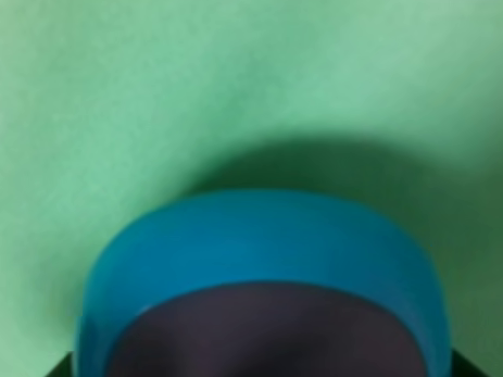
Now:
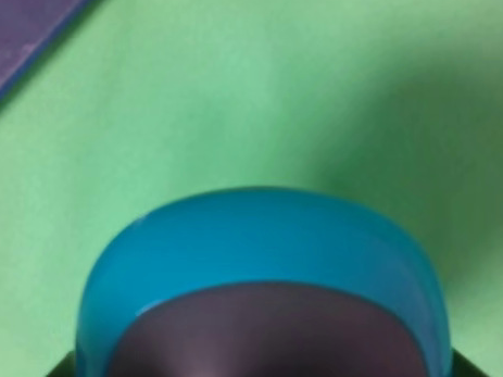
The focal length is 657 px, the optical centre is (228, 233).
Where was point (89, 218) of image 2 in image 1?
[88, 106]
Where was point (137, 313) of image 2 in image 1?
moved
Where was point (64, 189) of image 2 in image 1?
[43, 40]
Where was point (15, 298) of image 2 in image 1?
out of view
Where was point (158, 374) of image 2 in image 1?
moved
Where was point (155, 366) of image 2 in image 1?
moved
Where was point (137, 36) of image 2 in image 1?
out of view
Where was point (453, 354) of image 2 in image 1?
on the gripper
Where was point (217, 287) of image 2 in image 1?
moved
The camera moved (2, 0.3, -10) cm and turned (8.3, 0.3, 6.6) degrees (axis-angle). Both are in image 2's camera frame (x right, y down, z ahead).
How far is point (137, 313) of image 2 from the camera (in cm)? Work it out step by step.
Same point in image 1: it moved, so can't triangulate
Estimated depth ≈ 8.7 cm
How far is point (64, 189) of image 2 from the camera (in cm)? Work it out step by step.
Same point in image 1: (43, 40)
Lens distortion: small
Without the rotation = (43, 40) rotated by (-8.3, -0.3, -6.6) degrees = (30, 161)
Parallax in x = 30 - 64 = -34 px
Pixels from centre = 30 - 228 = -198 px
Depth = (focal length · move right - pixels from centre · move ahead) / parallax = (657 · 2 - (-198) · (-10)) / (-34) = (1314 - 1980) / (-34) = -666 / (-34) = 19.6 cm
